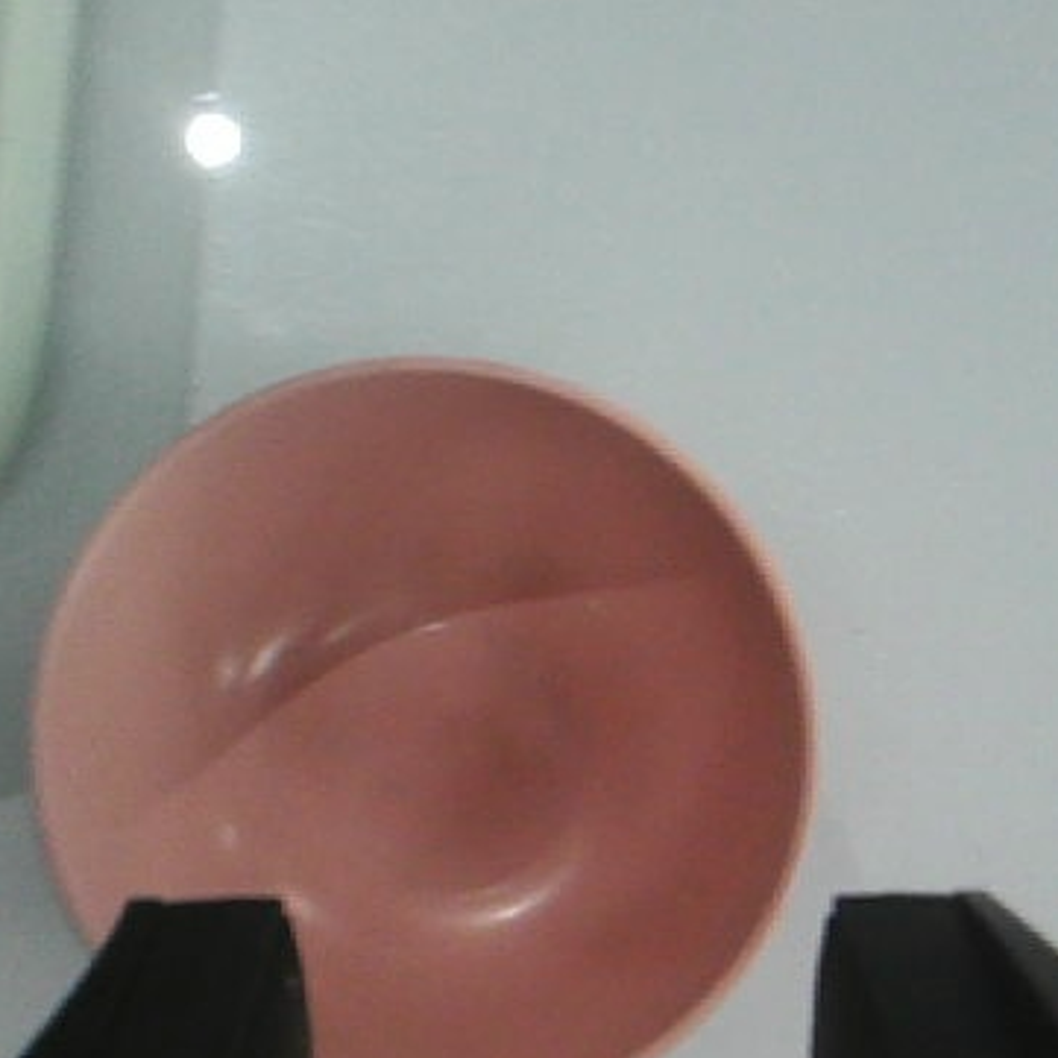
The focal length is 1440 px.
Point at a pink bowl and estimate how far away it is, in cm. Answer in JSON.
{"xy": [423, 663], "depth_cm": 29.2}
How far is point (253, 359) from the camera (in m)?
0.314
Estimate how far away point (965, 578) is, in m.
0.305
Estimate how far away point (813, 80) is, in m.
0.325
